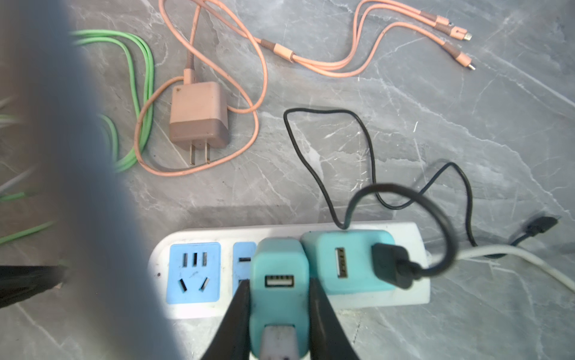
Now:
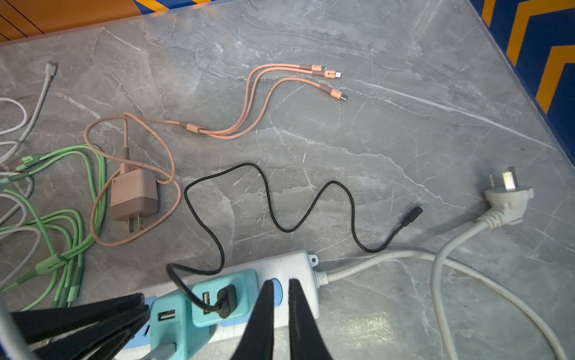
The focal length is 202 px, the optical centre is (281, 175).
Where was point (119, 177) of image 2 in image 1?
[184, 86]
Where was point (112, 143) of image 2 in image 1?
[164, 43]
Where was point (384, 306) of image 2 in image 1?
[495, 322]
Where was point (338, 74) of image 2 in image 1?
[468, 35]
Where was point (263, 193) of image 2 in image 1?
[363, 157]
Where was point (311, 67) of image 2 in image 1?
[435, 18]
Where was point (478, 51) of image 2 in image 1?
out of view
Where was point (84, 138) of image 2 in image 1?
[126, 25]
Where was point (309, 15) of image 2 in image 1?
out of view
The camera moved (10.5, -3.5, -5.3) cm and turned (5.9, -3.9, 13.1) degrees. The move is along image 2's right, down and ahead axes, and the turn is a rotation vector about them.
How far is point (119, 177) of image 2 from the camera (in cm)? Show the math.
Match in image 1: (184, 86)
Lens distortion: small, but non-square pixels can throw off triangulation
Estimated depth ≈ 22.8 cm
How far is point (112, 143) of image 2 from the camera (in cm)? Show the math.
Match in image 1: (164, 43)
Lens distortion: small, but non-square pixels can throw off triangulation
Estimated depth ≈ 27.7 cm
